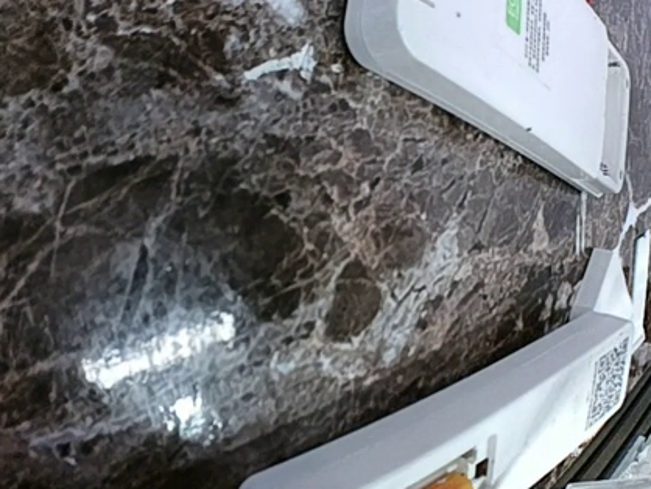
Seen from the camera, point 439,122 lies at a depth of 125 mm.
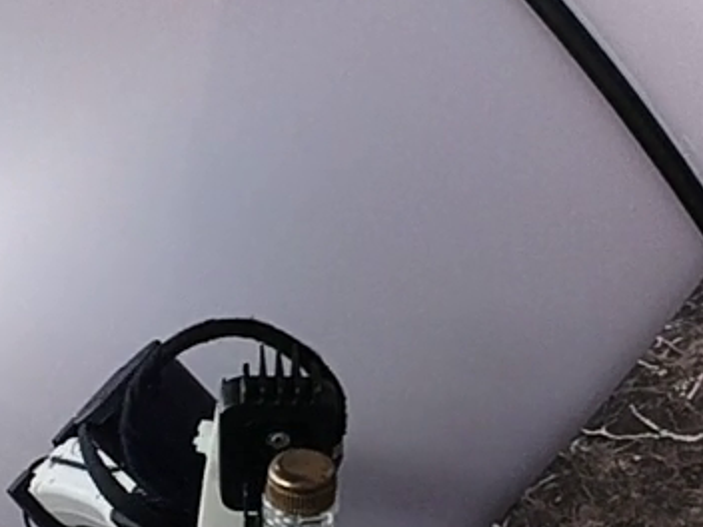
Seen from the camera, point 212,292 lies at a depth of 751 mm.
